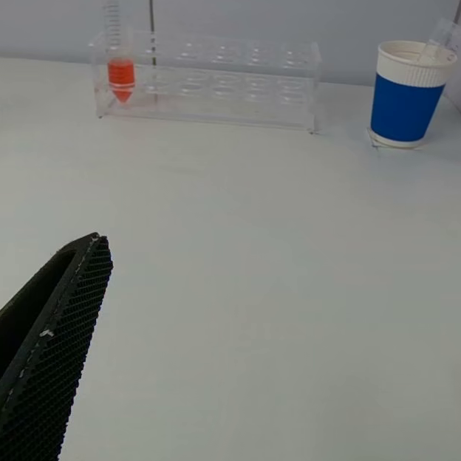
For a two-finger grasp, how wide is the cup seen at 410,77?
6.3 cm.
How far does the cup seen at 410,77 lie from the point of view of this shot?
45.7 cm.
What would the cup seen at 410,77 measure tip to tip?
11.1 cm.
